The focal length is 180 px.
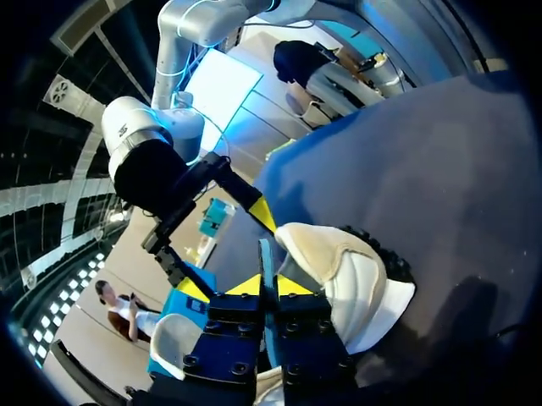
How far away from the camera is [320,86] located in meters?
1.12

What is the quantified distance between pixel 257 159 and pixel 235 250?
1.70 metres

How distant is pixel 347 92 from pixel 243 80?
99.6 cm

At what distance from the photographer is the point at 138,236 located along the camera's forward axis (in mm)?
2096

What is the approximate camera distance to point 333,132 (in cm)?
42.7

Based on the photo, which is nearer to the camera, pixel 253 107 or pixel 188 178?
pixel 188 178

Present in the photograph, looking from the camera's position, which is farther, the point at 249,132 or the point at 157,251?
the point at 249,132

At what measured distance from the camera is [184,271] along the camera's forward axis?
0.15 metres

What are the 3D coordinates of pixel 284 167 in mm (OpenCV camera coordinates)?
(55, -145, 636)

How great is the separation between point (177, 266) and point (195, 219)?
2322mm

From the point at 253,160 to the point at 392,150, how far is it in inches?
79.69

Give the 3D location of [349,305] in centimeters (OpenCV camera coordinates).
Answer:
(4.5, 5.5, 8.2)

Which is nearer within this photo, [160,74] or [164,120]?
[164,120]

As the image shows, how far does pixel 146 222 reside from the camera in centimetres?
221.3

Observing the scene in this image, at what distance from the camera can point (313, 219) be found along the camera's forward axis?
0.31 meters

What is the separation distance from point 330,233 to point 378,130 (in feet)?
0.88

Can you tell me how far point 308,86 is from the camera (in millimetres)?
1168

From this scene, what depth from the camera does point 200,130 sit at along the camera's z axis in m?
0.30

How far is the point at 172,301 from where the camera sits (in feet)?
1.17

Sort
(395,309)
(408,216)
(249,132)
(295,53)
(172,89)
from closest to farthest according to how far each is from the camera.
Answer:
(395,309), (408,216), (172,89), (295,53), (249,132)

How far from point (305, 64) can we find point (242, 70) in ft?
2.26

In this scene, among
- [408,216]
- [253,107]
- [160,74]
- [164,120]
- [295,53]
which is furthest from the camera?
[253,107]

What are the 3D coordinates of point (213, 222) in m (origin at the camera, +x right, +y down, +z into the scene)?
(-0.517, 0.140, 1.606)
